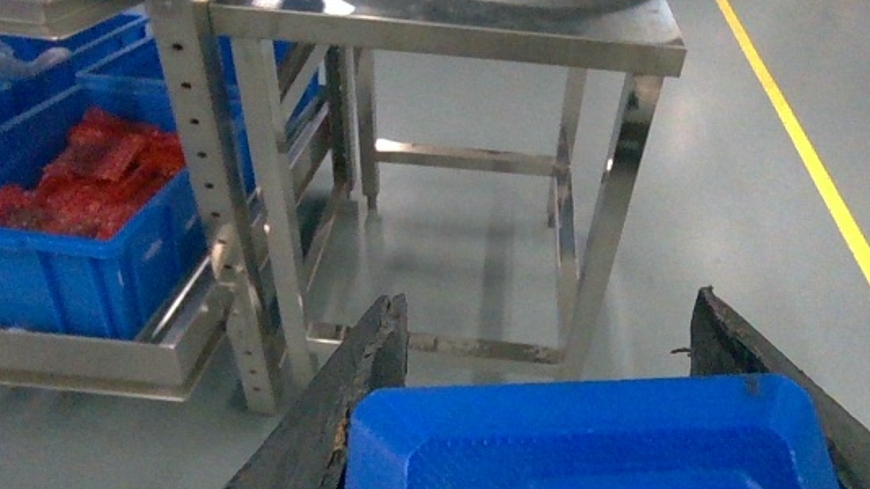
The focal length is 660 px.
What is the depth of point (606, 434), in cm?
6.2
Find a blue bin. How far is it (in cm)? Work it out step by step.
Position in the image: (693, 465)
Opposite edges: (347, 464), (830, 464)
Size in pixels = 830 - 347 = 483 px
True size ~ 4.7 cm
Depth = focal length * true size / size in pixels = 660 * 4.7 / 483 = 6.4 cm
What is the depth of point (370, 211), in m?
1.680
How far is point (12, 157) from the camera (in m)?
1.044
